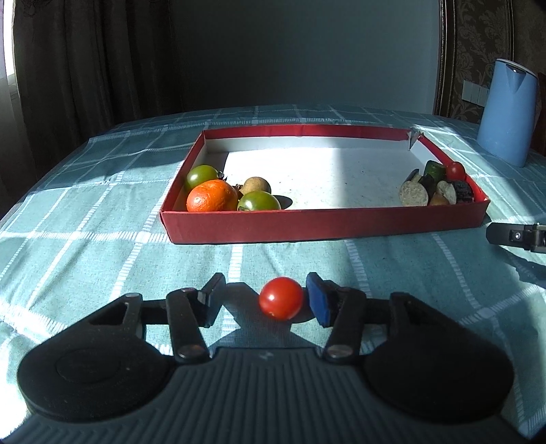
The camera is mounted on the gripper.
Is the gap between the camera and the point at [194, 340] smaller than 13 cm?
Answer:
yep
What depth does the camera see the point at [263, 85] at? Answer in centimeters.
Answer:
107.6 cm, roughly.
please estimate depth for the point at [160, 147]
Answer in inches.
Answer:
It's about 15.1 in away.
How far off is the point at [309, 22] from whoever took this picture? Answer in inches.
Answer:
Around 33.5 in.
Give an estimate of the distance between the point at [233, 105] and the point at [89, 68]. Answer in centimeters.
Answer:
72.9 cm
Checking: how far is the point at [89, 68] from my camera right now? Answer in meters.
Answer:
Somewhere near 0.569 m.
